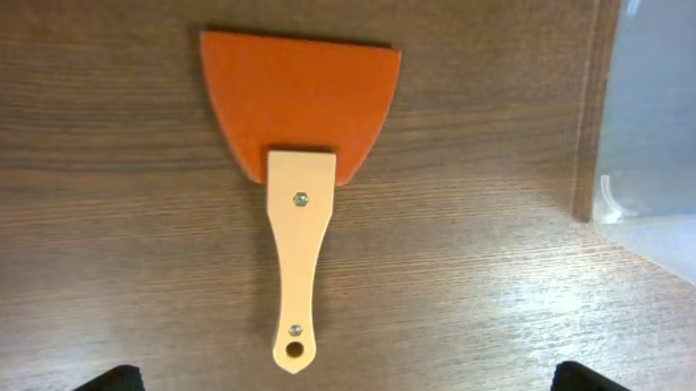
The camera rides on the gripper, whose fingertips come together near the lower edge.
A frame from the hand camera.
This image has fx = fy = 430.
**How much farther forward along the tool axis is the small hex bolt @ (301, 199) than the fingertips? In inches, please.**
5.2in

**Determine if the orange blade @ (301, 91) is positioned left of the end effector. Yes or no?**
yes

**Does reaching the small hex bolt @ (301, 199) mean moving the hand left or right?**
left

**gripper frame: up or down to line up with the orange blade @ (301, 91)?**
up

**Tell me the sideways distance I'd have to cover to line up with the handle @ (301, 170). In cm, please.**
left: 2.4cm

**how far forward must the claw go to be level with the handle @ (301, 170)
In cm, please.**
13.5cm

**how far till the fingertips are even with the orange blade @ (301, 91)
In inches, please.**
5.9in

